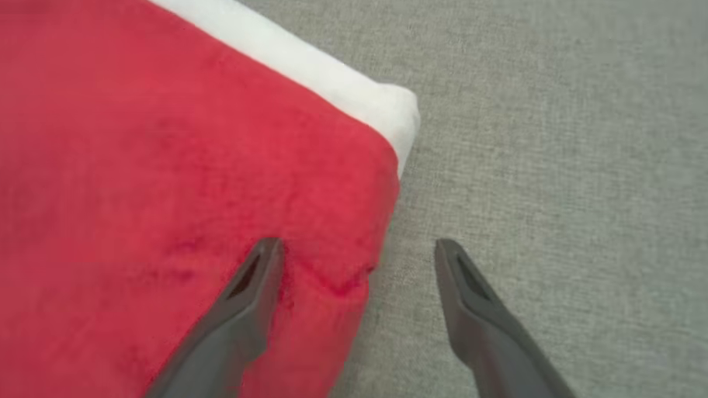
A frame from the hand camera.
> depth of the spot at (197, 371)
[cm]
6.4 centimeters.
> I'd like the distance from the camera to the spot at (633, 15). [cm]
18.2 centimeters.
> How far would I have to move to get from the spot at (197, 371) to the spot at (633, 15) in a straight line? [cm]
22.8 centimeters.
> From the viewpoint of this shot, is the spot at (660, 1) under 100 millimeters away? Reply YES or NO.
NO.
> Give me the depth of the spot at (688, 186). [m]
0.137 meters.
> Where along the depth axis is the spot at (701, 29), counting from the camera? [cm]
17.7 centimeters.
